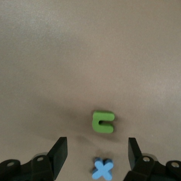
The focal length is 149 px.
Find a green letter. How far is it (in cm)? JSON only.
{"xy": [96, 122], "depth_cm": 16.4}
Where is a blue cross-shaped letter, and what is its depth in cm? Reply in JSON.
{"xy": [102, 169], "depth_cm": 17.3}
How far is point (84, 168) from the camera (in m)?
0.181
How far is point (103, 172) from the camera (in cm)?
17.4
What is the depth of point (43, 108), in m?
0.168
